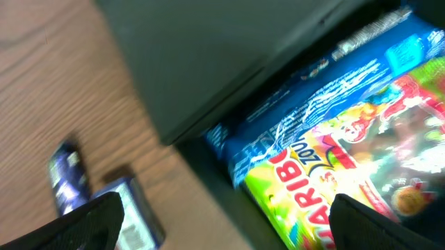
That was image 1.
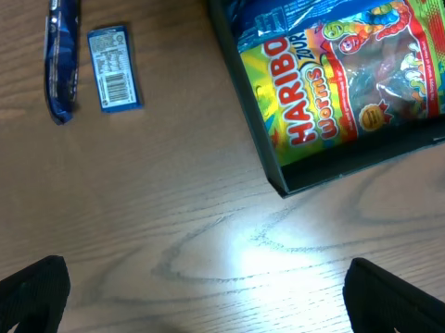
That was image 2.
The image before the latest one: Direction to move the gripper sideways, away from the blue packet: left.
